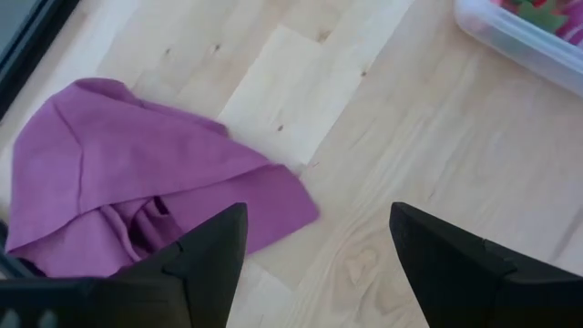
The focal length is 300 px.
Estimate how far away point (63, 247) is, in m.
0.241
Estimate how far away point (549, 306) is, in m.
0.047
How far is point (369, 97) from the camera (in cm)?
24.8
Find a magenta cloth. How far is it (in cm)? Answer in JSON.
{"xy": [114, 150], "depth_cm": 24.3}
